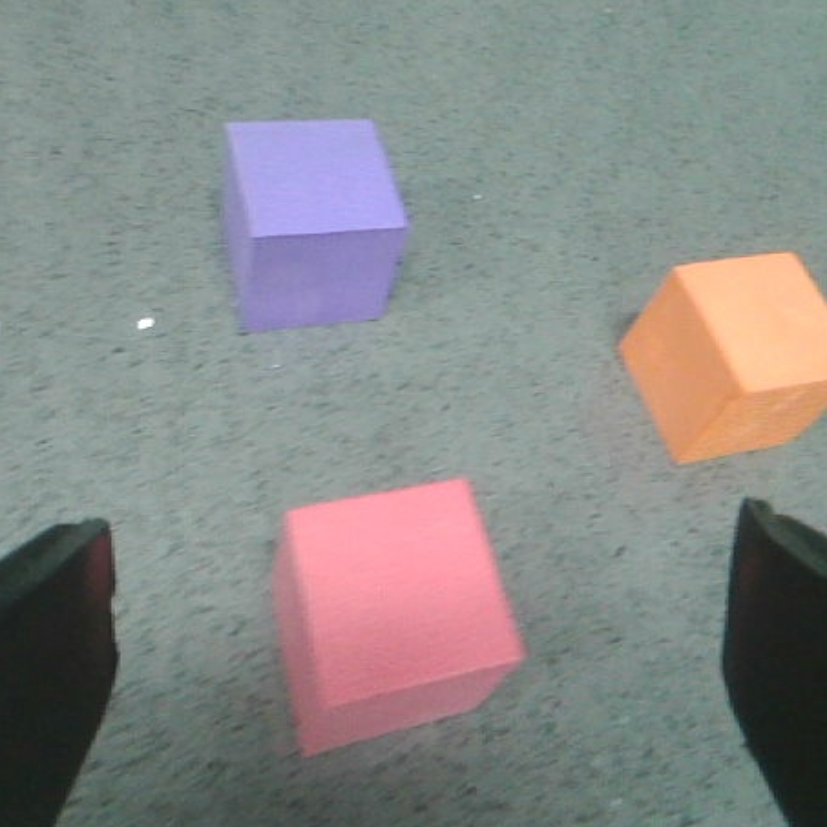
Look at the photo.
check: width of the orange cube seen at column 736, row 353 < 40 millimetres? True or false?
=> False.
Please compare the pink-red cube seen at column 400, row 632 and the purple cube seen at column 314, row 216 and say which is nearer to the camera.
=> pink-red cube
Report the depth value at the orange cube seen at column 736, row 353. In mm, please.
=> 342
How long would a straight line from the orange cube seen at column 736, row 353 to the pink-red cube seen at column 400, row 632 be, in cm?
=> 17.3
